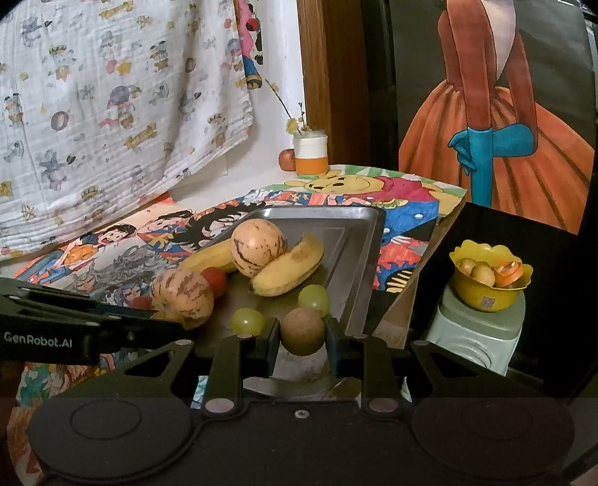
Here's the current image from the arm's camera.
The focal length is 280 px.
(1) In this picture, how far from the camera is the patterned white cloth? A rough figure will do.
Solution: 364 mm.
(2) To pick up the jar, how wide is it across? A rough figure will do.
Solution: 74 mm.
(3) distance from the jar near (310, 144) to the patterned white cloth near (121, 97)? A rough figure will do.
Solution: 416 mm.
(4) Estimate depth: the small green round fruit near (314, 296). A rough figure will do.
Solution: 202 mm.
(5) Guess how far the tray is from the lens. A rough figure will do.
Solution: 342 mm.
